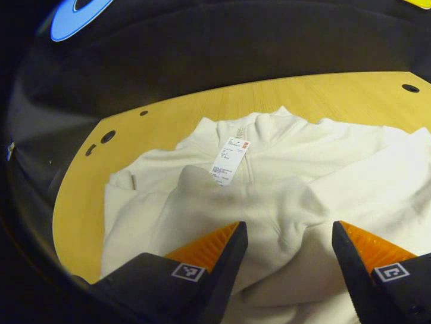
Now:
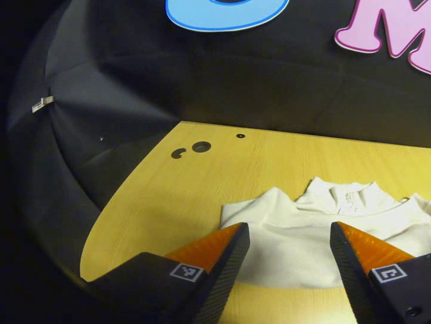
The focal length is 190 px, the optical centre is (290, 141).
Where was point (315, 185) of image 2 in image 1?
[200, 127]
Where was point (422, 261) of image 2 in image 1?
on the gripper
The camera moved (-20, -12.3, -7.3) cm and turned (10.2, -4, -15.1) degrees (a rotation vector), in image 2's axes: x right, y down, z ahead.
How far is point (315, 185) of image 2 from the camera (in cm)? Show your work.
Same point in image 1: (200, 127)
Lens distortion: too large to triangulate
Depth by eye ≈ 41.1 cm
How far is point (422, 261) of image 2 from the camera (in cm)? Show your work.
Same point in image 1: it moves with the camera, so can't triangulate
Depth by eye ≈ 6.6 cm
